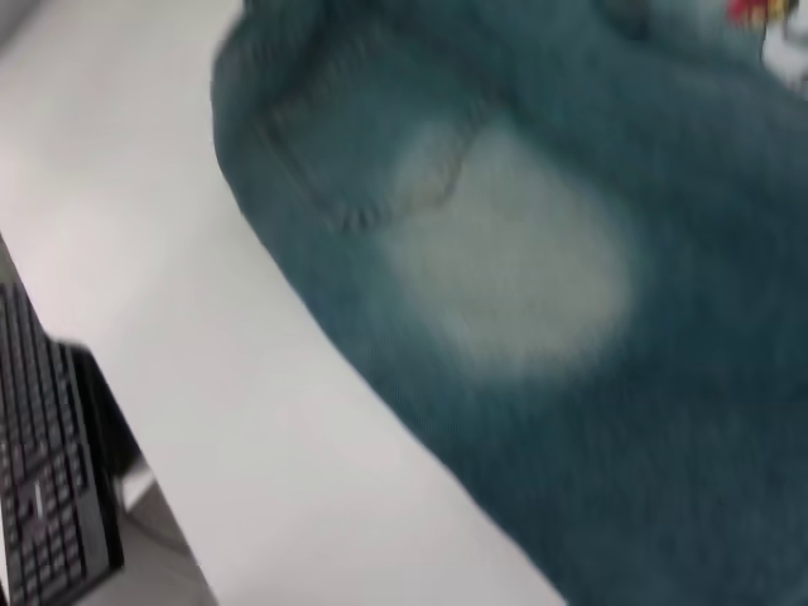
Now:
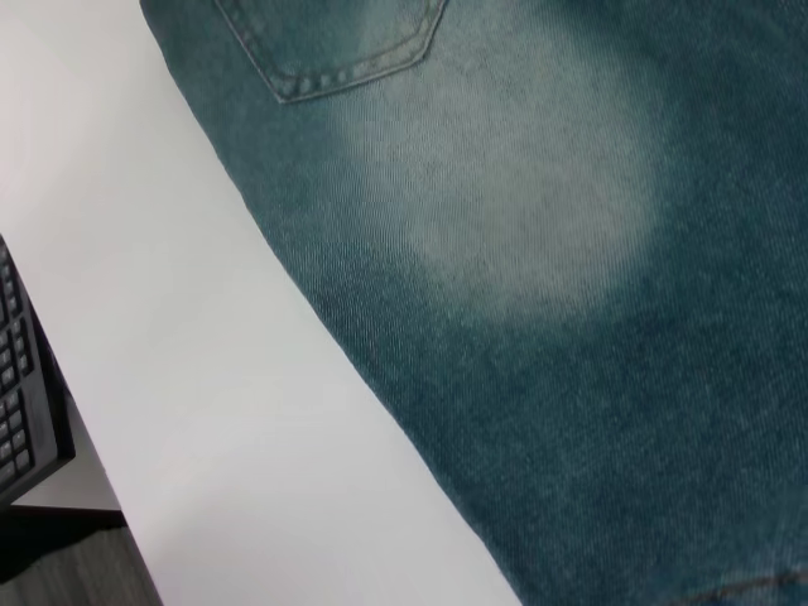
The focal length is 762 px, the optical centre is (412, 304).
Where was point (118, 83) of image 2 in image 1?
[198, 227]
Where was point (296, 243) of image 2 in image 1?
[350, 337]
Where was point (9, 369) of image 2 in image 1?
[65, 487]
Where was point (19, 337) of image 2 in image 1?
[76, 458]
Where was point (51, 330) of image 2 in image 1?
[141, 423]
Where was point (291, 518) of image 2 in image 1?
[352, 552]
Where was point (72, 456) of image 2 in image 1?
[120, 565]
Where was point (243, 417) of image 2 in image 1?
[309, 476]
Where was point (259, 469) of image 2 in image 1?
[324, 516]
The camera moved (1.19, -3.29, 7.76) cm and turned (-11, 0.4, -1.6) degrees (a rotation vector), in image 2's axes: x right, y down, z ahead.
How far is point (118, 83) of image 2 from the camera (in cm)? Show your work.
In image 1: (198, 227)
Lens distortion: small
Corrected for the turn = (198, 227) rotated by (11, -0.4, 1.6) degrees = (188, 68)
Parallax in x = 188 - 118 = 70 px
Pixels from centre = 188 - 412 = -224 px
Depth = (focal length * move right - pixels from centre * move ahead) / parallax = (762 * 1.19 - (-224) * 7.76) / 70 = (906.78 - (-1738.24)) / 70 = 2645.02 / 70 = 37.8 cm
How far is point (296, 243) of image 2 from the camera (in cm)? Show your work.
In image 1: (350, 337)
Lens distortion: small
Corrected for the turn = (350, 337) rotated by (11, -0.4, 1.6) degrees = (345, 188)
Parallax in y = 188 - 243 = -55 px
Pixels from centre = 188 - 304 = -116 px
Depth = (focal length * move down - pixels from centre * move ahead) / parallax = (762 * (-3.29) - (-116) * 7.76) / (-55) = (-2506.98 - (-900.16)) / (-55) = -1606.82 / (-55) = 29.2 cm
